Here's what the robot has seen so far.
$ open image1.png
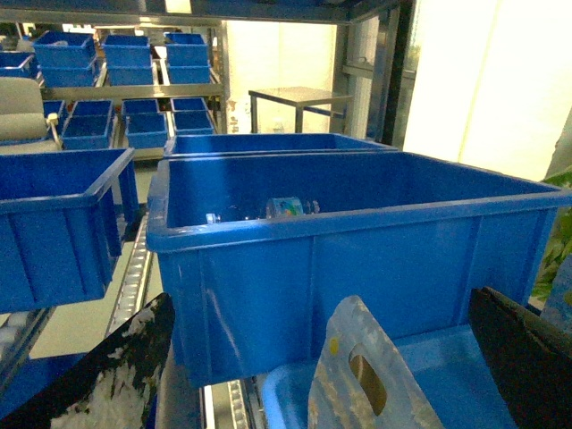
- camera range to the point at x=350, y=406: 8.6 in
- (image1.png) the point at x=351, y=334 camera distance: 9.1 in
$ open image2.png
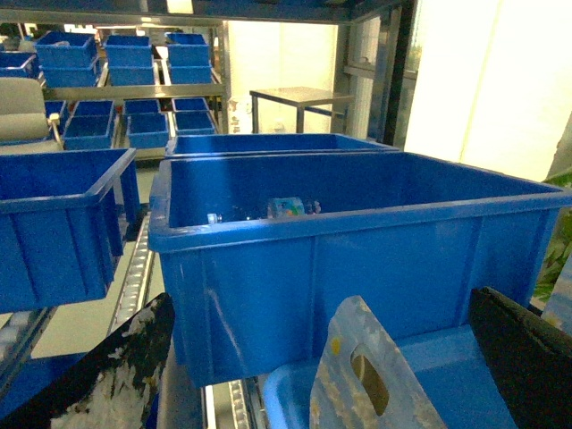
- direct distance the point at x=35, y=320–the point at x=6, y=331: 1.6 in
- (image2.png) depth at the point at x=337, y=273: 13.4 in
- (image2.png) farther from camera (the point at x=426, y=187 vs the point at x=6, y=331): The point at x=426, y=187
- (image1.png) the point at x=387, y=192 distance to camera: 28.7 in
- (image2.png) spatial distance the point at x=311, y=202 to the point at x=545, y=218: 14.5 in
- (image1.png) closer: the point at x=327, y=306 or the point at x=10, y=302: The point at x=327, y=306
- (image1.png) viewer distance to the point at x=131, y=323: 3.3 in
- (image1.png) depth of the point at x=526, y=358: 3.1 in
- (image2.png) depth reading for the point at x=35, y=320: 20.4 in
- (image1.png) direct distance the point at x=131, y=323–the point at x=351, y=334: 6.8 in
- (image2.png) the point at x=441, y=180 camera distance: 24.3 in
